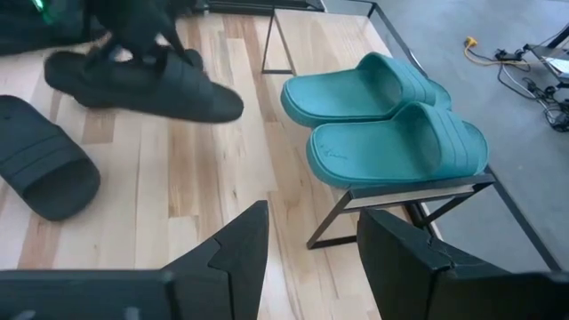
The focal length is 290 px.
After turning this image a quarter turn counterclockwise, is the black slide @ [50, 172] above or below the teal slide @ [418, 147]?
below

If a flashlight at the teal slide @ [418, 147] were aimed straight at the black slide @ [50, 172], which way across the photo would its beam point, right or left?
left

